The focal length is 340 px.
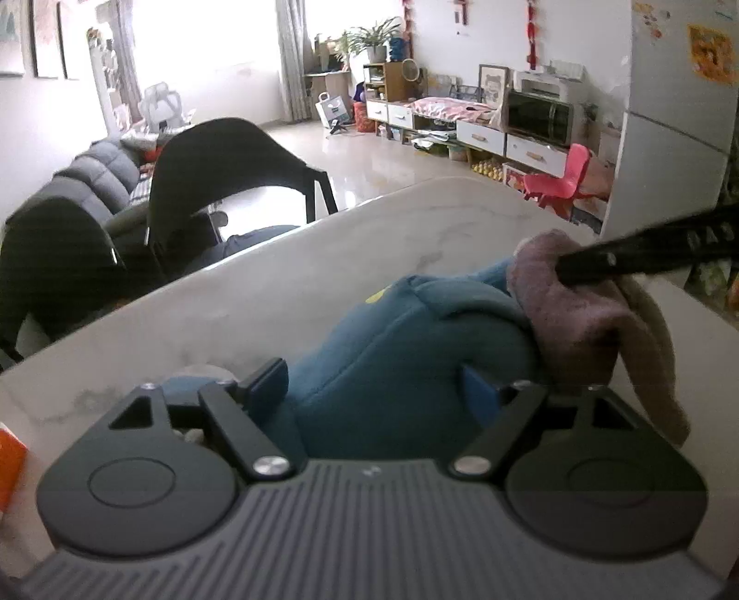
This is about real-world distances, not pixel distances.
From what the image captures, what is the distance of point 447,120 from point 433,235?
2.322 meters

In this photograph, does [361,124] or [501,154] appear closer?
[501,154]

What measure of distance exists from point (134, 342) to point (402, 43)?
131.33 inches

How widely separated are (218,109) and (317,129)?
53.56 inches

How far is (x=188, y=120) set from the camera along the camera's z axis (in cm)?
292.4

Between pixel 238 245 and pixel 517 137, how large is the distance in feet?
5.832

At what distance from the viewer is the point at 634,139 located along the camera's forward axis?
1040 mm

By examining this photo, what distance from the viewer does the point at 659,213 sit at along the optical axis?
3.649 ft

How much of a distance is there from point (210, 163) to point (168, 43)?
153.12 inches

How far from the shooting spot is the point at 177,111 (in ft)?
8.896

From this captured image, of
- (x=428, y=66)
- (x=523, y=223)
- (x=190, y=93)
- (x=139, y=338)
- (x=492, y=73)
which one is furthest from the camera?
(x=190, y=93)

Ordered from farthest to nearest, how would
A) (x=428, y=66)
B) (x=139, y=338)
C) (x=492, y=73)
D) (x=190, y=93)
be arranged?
(x=190, y=93) → (x=428, y=66) → (x=492, y=73) → (x=139, y=338)

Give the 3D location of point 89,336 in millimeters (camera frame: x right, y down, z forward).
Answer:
(-325, 56, 293)

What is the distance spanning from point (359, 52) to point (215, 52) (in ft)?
6.350

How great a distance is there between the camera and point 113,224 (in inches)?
34.88

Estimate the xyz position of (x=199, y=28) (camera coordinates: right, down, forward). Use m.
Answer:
(-2.148, -3.220, 2.942)

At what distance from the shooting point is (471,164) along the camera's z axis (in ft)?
8.105

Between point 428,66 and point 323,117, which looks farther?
point 323,117

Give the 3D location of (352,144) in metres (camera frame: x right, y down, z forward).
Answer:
(-0.199, -1.416, 3.212)

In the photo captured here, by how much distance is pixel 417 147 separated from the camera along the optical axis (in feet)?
9.298

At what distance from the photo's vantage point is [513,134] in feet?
6.230

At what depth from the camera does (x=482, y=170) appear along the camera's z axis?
7.793 feet

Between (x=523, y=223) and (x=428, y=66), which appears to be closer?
(x=523, y=223)
